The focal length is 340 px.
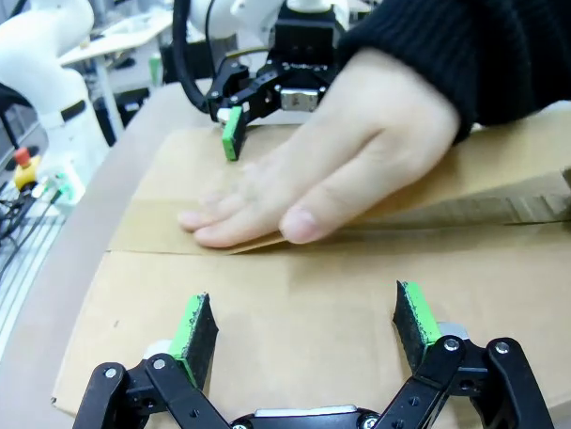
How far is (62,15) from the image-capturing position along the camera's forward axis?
42.7cm

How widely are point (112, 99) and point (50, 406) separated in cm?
170.7

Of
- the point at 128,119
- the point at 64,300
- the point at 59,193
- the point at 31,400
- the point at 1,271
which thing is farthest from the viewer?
the point at 128,119

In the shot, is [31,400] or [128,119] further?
[128,119]

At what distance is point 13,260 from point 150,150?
362mm

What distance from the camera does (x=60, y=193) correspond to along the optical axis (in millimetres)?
574

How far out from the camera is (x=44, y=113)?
486 mm

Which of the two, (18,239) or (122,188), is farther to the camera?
(18,239)

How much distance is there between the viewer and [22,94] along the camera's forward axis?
43.6 centimetres

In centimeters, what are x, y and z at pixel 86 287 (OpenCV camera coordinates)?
(-19.8, 7.2, 29.6)

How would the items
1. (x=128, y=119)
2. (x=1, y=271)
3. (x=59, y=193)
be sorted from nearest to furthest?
(x=1, y=271), (x=59, y=193), (x=128, y=119)

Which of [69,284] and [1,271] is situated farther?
[1,271]

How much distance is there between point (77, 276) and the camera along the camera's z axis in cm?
30.8

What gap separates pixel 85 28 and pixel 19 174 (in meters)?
0.383

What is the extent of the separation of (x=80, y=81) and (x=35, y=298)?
415 mm

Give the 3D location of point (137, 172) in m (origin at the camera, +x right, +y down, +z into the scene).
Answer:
(-0.200, -0.057, 0.431)

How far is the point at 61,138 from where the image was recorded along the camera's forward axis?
0.531 meters

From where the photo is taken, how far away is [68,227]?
362 millimetres

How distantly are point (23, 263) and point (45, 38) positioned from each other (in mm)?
396

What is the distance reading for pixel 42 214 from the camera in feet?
1.828

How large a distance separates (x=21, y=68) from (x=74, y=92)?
0.397 ft

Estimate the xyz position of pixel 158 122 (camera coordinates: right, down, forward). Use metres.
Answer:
(-0.215, -0.155, 0.538)

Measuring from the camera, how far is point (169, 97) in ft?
2.000
